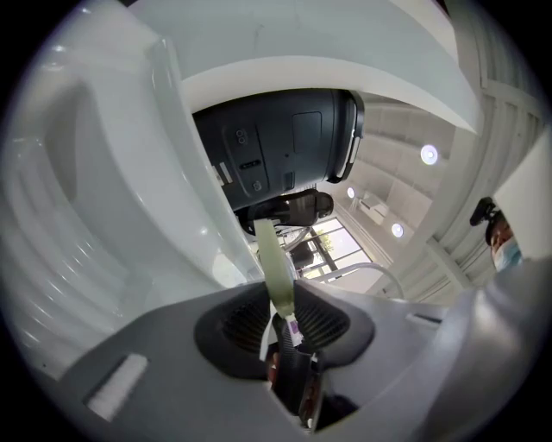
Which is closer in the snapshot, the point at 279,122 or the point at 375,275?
the point at 279,122

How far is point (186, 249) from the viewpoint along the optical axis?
4.54 inches

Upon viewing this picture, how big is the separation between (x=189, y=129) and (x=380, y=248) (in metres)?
5.974

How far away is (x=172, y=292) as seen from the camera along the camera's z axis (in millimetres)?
103

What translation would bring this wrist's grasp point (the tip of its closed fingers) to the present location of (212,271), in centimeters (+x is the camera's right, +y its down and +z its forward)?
(-9.2, 1.2, 3.9)

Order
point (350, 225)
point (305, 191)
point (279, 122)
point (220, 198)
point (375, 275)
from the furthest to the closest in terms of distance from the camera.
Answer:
point (350, 225), point (375, 275), point (305, 191), point (279, 122), point (220, 198)

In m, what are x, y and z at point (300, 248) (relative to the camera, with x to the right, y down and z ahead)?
(0.468, 0.590, 2.664)

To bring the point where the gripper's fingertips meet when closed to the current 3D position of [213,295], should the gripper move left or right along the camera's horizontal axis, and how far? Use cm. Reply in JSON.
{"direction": "left", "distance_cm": 4.8}

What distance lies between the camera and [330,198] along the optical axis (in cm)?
109.6

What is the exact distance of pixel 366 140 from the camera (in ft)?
14.752

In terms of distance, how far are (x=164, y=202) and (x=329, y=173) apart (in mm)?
711

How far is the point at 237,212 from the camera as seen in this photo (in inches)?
45.38

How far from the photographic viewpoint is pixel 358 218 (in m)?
5.518

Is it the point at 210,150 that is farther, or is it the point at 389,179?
the point at 389,179

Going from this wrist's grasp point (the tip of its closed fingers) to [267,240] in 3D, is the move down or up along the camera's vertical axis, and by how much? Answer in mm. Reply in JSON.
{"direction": "up", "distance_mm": 36}

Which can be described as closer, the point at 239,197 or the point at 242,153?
the point at 242,153

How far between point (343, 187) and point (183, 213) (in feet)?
24.265

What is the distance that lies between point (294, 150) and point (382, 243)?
5.807 metres

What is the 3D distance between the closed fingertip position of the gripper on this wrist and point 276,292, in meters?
0.017

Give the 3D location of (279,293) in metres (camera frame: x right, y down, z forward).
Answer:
(0.001, 0.058, 0.096)

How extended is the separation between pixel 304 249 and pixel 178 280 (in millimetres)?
2666

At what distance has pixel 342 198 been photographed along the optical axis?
6632mm

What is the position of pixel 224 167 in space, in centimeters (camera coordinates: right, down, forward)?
(-20.9, -20.4, 46.5)

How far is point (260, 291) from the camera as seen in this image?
89 mm

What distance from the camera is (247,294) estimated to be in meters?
0.078

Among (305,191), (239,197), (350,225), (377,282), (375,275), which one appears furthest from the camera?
(350,225)

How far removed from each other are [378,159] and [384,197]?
162.9cm
